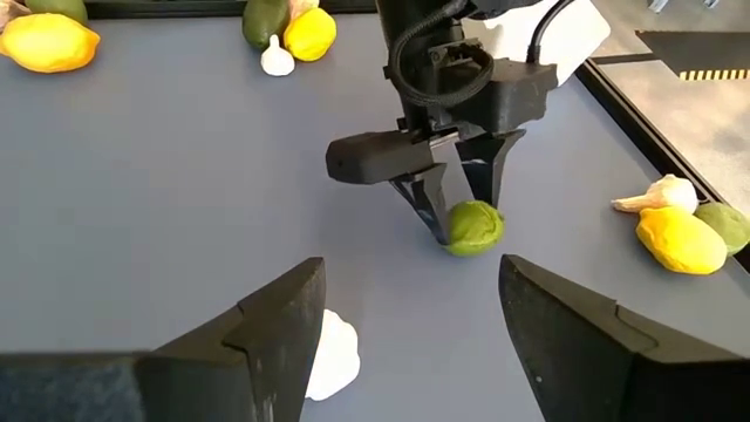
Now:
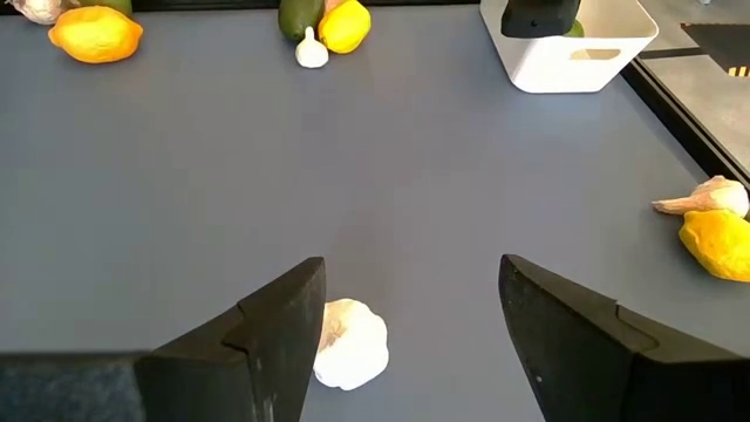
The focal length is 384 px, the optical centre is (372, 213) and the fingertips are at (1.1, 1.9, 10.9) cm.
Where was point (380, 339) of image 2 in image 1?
[351, 346]
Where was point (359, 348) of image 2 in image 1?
[332, 355]
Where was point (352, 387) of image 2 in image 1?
[323, 397]
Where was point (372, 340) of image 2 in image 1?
[343, 347]
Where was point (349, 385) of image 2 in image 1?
[322, 394]
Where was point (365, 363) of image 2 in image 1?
[337, 371]
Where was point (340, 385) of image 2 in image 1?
[312, 395]
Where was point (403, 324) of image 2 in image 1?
[375, 330]
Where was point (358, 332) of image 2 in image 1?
[330, 339]
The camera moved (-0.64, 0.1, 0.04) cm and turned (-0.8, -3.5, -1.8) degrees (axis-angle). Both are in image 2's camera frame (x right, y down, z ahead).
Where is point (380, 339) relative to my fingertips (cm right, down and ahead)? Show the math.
In image 1: (351, 346)
Lens distortion: small, but the shift is too small to rely on once the turn is undone
Depth by eye ≈ 25.5 cm
Right of the camera = (x − centre x) × depth / focal length = (380 − 372) × 25.5 / 384 = 0.5 cm
Down from the camera = (y − centre y) × depth / focal length = (339 − 213) × 25.5 / 384 = 8.4 cm
Offset = (right, down, depth) − fingertips = (0.5, 8.4, 25.5) − (1.1, 1.9, 10.9) = (-0.6, 6.5, 14.6) cm
Would the fingertips close on that exact spot? no
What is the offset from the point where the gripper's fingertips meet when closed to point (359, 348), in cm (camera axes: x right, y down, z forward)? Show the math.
In image 1: (332, 355)
Lens distortion: small, but the shift is too small to rely on once the turn is undone
Depth by eye ≈ 24.4 cm
Right of the camera = (x − centre x) × depth / focal length = (359 − 372) × 24.4 / 384 = -0.8 cm
Down from the camera = (y − centre y) × depth / focal length = (348 − 213) × 24.4 / 384 = 8.6 cm
Offset = (right, down, depth) − fingertips = (-0.8, 8.6, 24.4) − (1.1, 1.9, 10.9) = (-1.9, 6.7, 13.5) cm
Would the fingertips close on that exact spot? no
